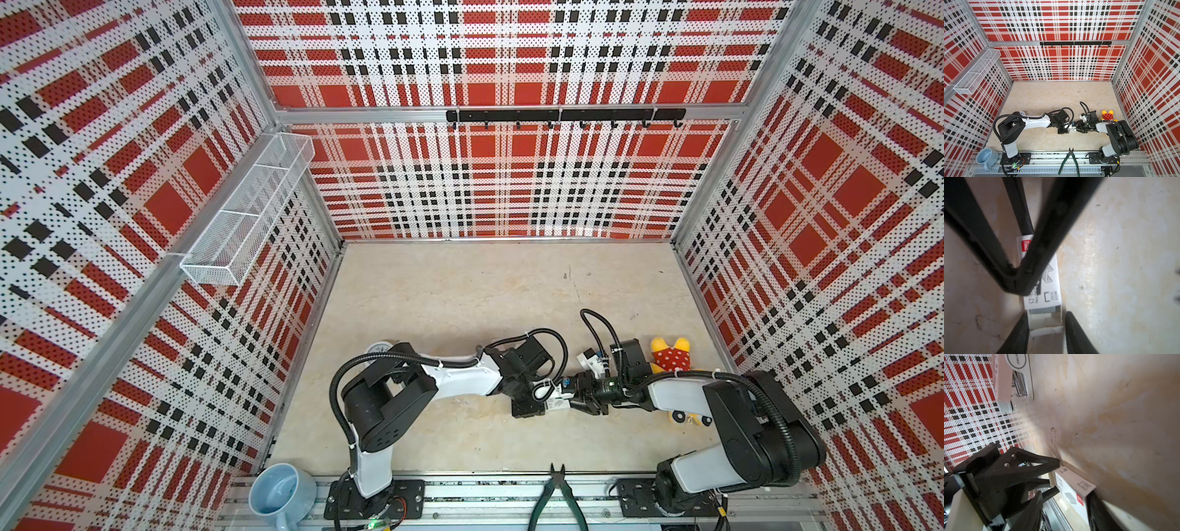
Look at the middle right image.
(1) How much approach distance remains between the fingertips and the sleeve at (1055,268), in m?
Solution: 0.011
